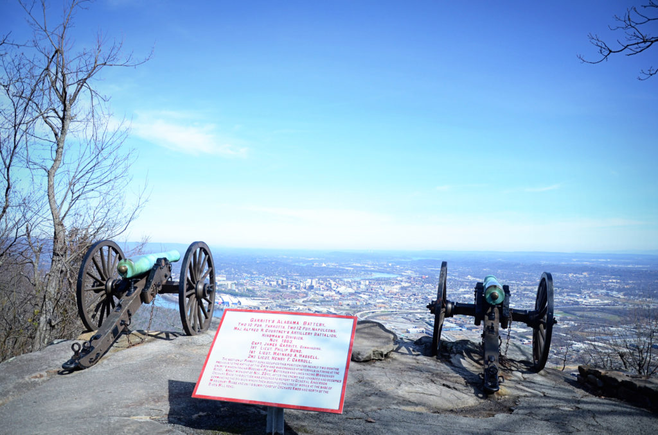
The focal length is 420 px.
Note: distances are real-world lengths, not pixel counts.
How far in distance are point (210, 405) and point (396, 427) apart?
2131 millimetres

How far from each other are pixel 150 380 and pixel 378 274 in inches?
1156

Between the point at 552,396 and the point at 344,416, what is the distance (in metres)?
3.43

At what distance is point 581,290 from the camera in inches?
756

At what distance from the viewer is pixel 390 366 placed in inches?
283

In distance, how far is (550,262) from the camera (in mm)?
42500

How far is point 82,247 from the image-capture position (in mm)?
10219

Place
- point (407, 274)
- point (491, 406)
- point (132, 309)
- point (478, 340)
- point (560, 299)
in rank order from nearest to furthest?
point (491, 406) → point (132, 309) → point (478, 340) → point (560, 299) → point (407, 274)

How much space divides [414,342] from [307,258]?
127ft

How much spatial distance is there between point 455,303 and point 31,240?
937 centimetres

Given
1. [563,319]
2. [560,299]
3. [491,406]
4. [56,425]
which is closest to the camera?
[56,425]

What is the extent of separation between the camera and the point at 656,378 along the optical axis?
6.20 metres

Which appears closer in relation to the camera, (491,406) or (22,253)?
(491,406)

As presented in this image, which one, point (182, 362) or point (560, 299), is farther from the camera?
point (560, 299)

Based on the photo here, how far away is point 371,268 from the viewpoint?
40000 millimetres

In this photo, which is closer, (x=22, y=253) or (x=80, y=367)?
(x=80, y=367)

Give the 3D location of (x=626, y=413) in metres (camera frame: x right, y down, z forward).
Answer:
(3.86, 2.54, 5.48)

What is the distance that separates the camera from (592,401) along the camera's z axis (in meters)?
5.96

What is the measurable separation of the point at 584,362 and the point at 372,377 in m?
6.07

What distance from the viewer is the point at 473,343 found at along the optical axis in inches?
335

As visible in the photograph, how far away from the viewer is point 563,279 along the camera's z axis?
2327cm

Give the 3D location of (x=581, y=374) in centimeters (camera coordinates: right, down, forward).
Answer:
(426, 265, 714)

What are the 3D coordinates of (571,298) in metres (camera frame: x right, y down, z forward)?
(10.18, 3.41, 17.77)
